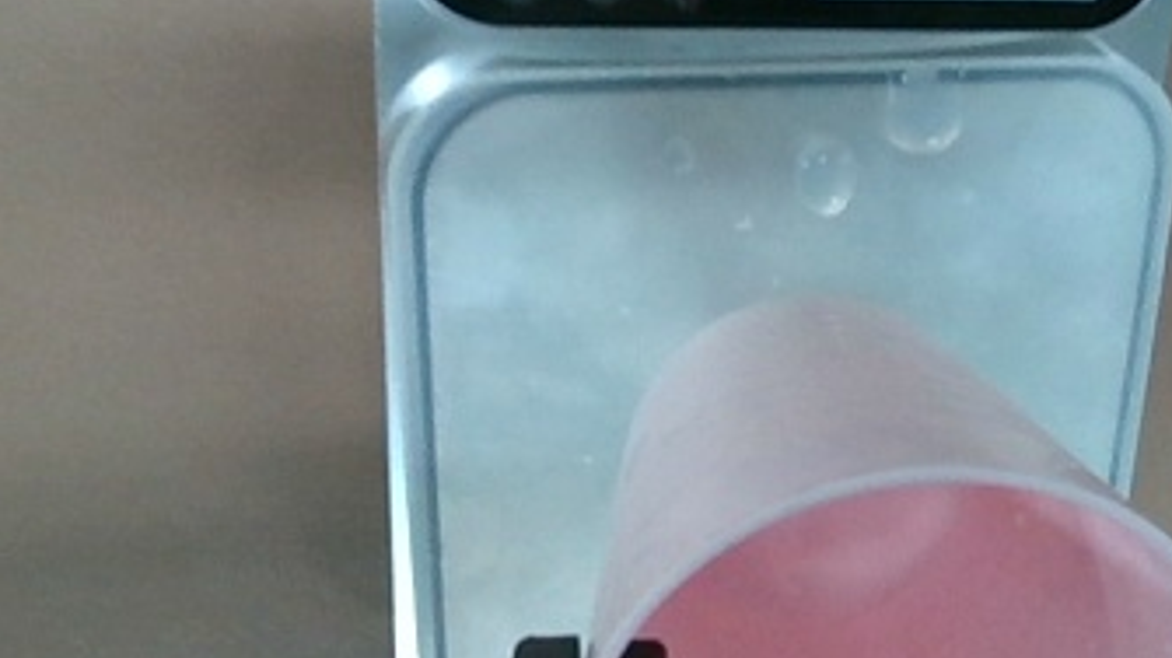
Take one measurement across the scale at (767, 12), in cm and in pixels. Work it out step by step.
Actual span ≈ 14.5 cm
Edges: (383, 238), (1163, 238)
Span in pixels = 1163 - 383 = 780 px
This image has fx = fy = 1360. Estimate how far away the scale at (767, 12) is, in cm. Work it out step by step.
Depth = focal length · actual span / span in pixels = 1360 · 14.5 / 780 = 25.3 cm
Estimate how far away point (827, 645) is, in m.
0.210
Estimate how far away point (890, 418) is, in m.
0.167
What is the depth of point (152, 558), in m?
0.278
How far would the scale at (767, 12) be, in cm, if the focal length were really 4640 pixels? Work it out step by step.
Depth = focal length · actual span / span in pixels = 4640 · 14.5 / 780 = 86.3 cm
